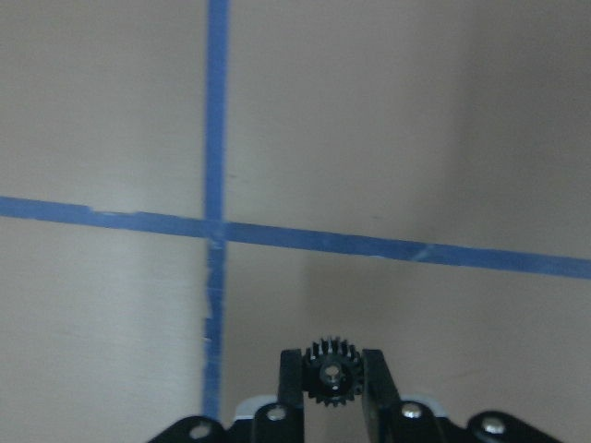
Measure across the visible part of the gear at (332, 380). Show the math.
Physical span ≈ 2.2 cm
Opposite edges: (331, 339), (334, 405)
Apparent span = sqrt((334 - 331)^2 + (405 - 339)^2) = 66 px
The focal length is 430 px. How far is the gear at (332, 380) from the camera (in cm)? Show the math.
Depth = focal length * physical span / apparent span = 430 * 2.2 / 66 = 14.3 cm
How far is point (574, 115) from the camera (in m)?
0.186
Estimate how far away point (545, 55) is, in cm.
18.0
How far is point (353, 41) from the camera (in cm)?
18.5
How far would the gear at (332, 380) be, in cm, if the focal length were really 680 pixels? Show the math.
Depth = focal length * physical span / apparent span = 680 * 2.2 / 66 = 22.7 cm
